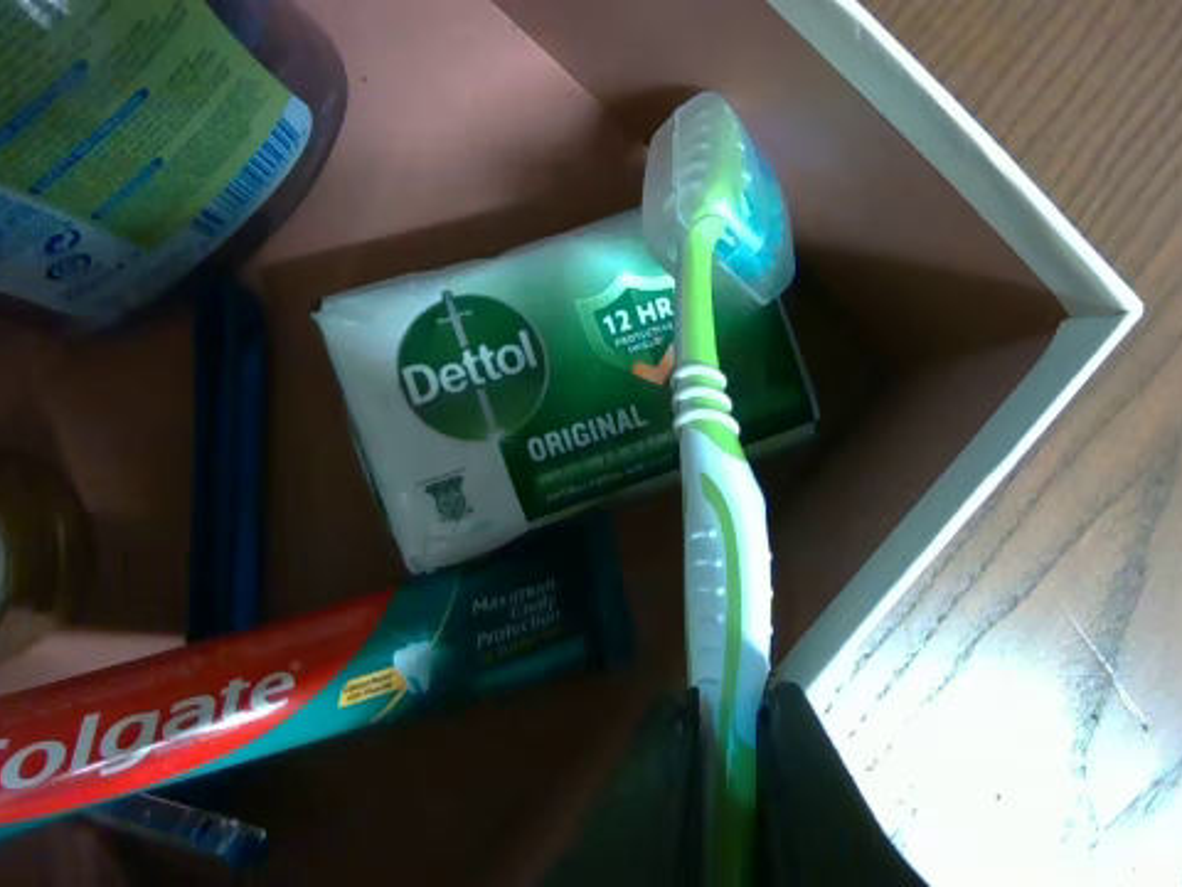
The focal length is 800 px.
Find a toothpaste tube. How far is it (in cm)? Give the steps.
Pixel: (508, 619)
Edge pixels: (243, 634), (277, 750)
Size in pixels = sqrt((277 - 243)^2 + (750 - 634)^2) = 121 px
True size ≈ 2.1 cm
Depth = focal length * true size / size in pixels = 800 * 2.1 / 121 = 13.9 cm
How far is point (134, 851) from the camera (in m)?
0.168
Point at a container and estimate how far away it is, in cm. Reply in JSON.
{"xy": [961, 309], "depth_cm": 14.0}
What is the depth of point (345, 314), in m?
0.144
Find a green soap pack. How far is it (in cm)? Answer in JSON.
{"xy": [501, 356], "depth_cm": 14.7}
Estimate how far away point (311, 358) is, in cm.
17.2
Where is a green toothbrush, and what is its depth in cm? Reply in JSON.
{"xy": [715, 220], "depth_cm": 13.1}
